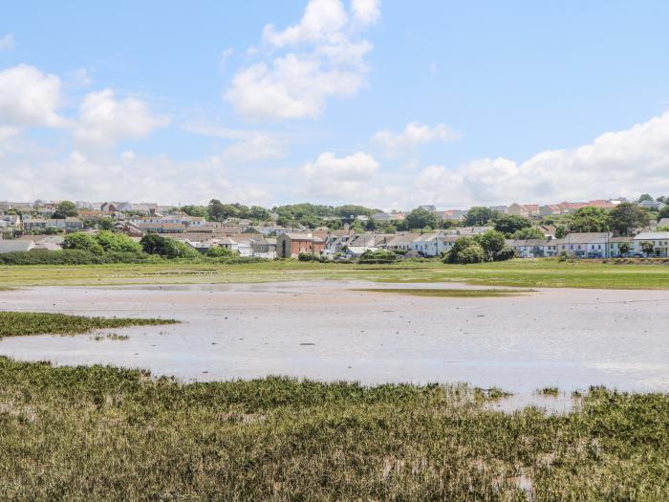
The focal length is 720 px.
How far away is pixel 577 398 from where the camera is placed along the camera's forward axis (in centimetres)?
1916

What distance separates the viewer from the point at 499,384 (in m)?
21.3

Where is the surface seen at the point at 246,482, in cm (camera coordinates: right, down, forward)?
(-147, 385, 1202)

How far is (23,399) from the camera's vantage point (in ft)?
62.6

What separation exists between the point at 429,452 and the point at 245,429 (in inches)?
162

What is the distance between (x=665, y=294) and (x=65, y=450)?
184 ft

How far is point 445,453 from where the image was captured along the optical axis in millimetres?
13883

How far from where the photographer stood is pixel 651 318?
39812 millimetres

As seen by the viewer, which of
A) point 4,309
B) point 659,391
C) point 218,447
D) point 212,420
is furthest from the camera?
point 4,309

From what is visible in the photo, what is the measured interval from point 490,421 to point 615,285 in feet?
199

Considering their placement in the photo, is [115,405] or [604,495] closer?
[604,495]

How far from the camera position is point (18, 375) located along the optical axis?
72.6ft

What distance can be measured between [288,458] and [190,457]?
5.90 feet

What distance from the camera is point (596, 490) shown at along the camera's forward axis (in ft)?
38.7

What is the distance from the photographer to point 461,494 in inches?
457

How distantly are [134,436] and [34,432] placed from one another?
6.99 ft

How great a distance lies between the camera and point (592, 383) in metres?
21.5

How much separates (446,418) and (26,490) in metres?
9.15

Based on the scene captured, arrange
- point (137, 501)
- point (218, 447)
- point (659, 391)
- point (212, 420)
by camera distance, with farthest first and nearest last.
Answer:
point (659, 391)
point (212, 420)
point (218, 447)
point (137, 501)

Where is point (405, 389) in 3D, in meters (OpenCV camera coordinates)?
(1.96, 3.81, 19.88)

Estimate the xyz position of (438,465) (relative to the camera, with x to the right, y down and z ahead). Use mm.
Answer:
(1892, 3907, 13180)

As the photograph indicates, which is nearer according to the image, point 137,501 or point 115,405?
point 137,501

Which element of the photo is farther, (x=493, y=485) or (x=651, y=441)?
(x=651, y=441)
